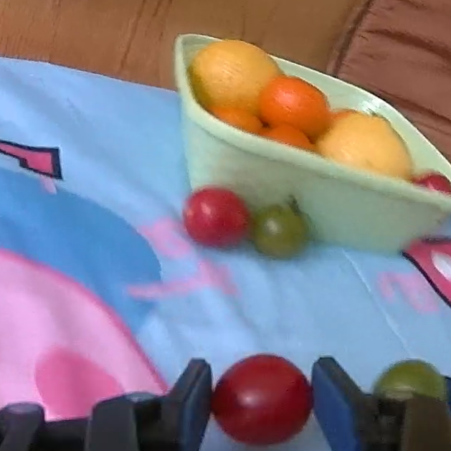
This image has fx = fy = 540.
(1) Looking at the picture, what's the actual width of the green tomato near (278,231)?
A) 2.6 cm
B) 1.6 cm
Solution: A)
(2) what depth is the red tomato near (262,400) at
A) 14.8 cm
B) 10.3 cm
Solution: A)
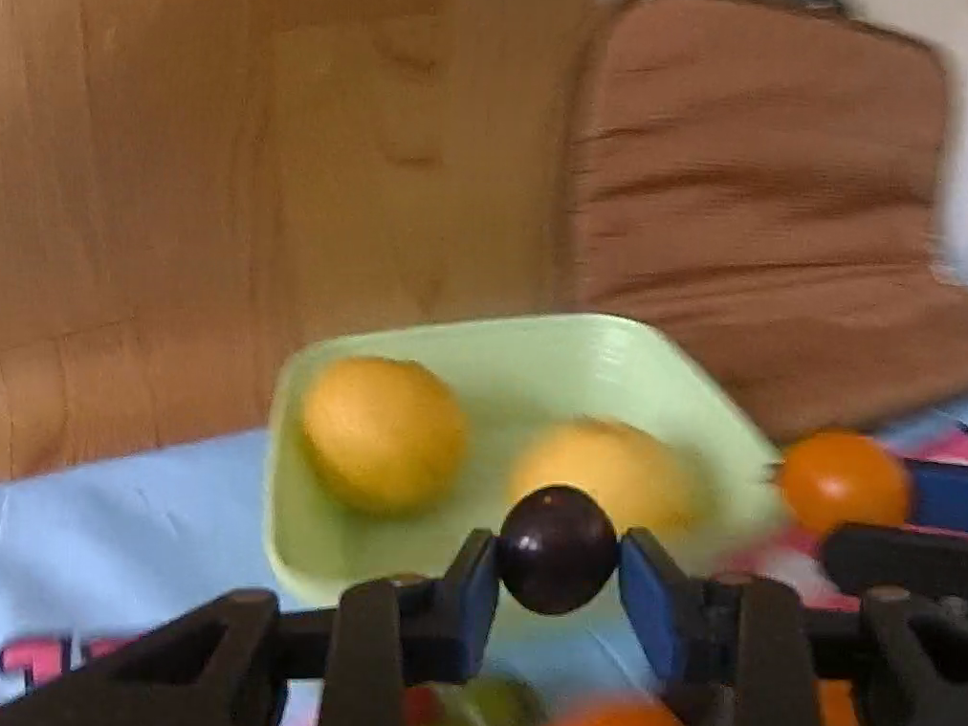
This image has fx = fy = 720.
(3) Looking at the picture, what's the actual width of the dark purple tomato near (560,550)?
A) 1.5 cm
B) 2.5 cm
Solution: B)
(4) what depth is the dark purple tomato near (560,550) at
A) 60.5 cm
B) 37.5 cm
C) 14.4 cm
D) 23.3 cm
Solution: C)
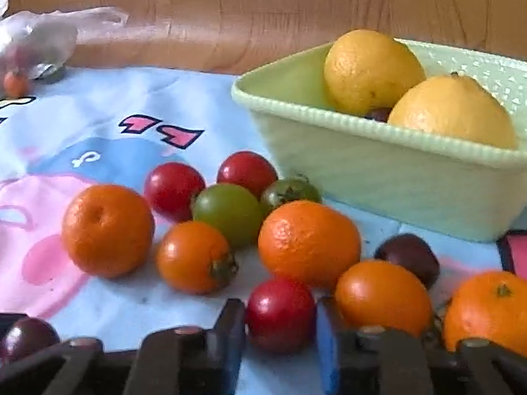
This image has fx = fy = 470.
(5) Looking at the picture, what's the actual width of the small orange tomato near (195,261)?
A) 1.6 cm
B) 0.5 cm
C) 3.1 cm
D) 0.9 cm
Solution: C)
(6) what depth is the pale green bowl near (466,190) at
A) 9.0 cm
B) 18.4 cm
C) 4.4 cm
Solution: B)
